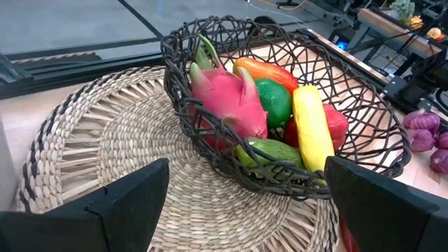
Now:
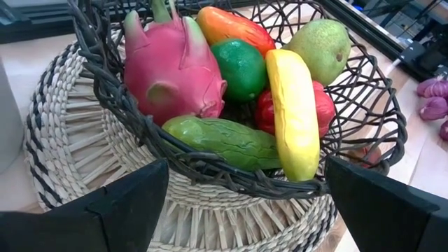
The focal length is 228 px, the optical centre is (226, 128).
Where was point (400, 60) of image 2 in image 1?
[383, 94]
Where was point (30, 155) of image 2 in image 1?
[22, 205]
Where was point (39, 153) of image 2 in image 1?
[31, 203]
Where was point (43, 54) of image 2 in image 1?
[43, 105]
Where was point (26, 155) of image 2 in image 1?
[18, 205]
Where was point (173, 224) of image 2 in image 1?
out of view
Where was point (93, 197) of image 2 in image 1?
on the gripper
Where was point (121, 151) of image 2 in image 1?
hidden
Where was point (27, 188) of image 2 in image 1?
hidden
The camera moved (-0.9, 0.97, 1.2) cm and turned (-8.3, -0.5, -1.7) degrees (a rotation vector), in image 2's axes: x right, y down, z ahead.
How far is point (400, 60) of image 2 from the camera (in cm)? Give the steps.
Same point in image 1: (383, 94)
Lens distortion: small
With the camera's turn undone = (383, 94) rotated by (8.3, 0.5, 1.7) degrees = (392, 64)
Disparity in x = 392 − 400 = -8 px, too small to triangulate
Depth ≈ 58.5 cm
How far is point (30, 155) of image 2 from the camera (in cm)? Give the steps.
Same point in image 1: (22, 205)
Lens distortion: small
With the camera's turn undone = (22, 205) rotated by (8.3, 0.5, 1.7) degrees = (31, 164)
Disparity in y = 164 − 155 = 9 px, too small to triangulate
Depth ≈ 19.3 cm
